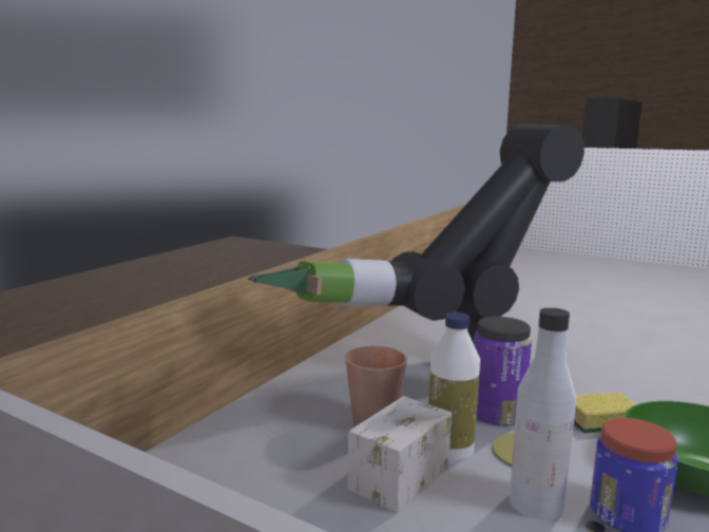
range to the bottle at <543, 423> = 655 millimeters
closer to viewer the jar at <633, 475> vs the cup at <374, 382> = the jar
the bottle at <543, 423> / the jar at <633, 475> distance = 100 millimeters
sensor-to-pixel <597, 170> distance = 1937 millimeters
